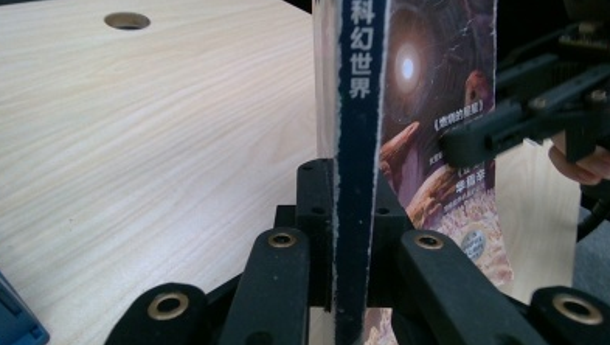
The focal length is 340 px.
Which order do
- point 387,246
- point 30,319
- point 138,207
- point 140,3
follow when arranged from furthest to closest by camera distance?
1. point 140,3
2. point 138,207
3. point 30,319
4. point 387,246

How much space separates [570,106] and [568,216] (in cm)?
20.4

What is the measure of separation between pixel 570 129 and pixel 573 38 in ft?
0.215

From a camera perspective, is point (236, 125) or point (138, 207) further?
point (236, 125)

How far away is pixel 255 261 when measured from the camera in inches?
2.66

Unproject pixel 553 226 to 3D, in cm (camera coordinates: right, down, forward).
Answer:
(22.5, 4.8, 30.0)

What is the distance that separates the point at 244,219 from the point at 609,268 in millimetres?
1461

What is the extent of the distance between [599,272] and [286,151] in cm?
136.4

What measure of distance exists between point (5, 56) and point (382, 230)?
395mm

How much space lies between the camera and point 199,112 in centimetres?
31.2

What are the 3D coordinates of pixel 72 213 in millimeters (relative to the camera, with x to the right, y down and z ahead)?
(-150, 26, 217)

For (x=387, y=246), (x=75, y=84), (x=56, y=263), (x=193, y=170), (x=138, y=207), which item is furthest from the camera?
(x=75, y=84)

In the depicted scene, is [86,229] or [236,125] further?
[236,125]

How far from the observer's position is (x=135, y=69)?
340 mm

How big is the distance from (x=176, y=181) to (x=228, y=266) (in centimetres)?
8.1

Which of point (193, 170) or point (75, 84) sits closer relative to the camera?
point (193, 170)

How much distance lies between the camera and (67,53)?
0.335m

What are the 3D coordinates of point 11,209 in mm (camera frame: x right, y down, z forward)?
(-183, 23, 210)

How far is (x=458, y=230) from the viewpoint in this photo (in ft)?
0.622

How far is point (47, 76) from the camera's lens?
11.99 inches

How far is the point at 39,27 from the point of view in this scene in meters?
0.359

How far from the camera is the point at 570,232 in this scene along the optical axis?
0.299m

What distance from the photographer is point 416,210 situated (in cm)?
16.9
